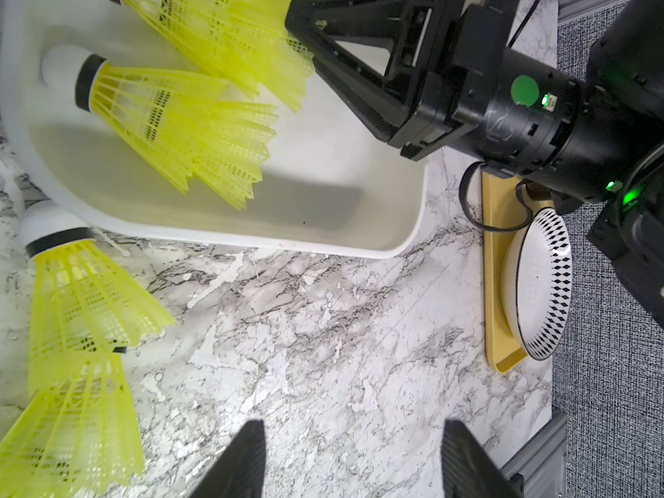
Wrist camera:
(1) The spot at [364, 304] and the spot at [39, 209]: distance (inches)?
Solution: About 9.5 inches.
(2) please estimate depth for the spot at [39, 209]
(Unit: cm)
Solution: About 17.1 centimeters.
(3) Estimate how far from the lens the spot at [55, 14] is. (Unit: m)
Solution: About 0.183 meters.
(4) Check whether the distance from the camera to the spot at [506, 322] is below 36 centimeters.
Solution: No.
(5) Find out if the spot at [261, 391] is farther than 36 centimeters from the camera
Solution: No.
